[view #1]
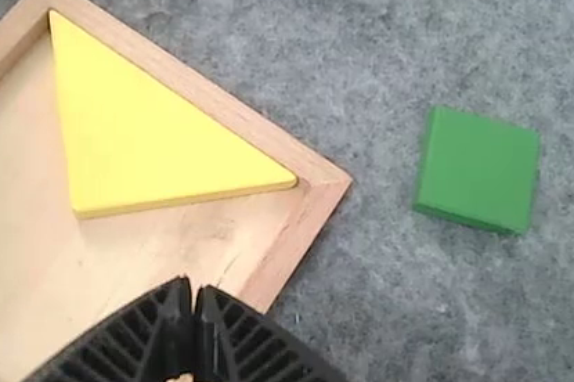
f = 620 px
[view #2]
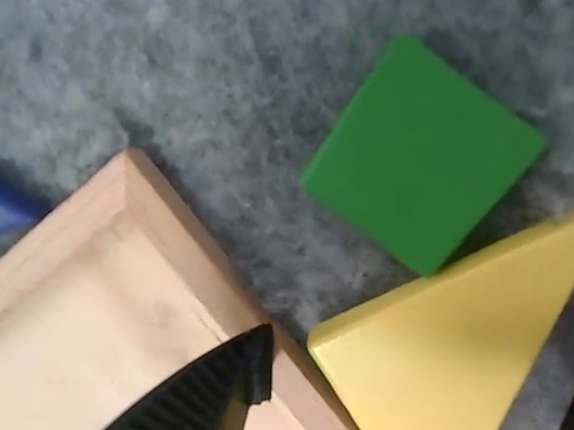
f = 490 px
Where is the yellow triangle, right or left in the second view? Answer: Right
